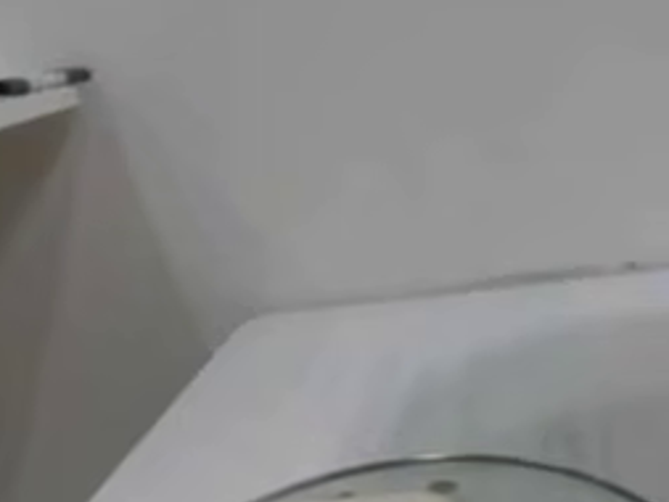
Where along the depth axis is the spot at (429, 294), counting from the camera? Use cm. Maybe 72.5 centimetres.
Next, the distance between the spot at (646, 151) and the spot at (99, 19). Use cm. Around 43.6 centimetres.
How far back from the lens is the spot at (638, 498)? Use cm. It's roughly 37.9 centimetres from the lens.
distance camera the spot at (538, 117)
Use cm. It's roughly 66.6 centimetres from the lens.
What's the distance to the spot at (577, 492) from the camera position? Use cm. 39.9 centimetres from the camera.
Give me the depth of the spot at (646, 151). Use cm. Depth: 65.4 centimetres.
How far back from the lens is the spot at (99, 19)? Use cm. Its depth is about 72.7 centimetres.
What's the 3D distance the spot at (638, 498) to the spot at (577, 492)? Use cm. 3.1 centimetres
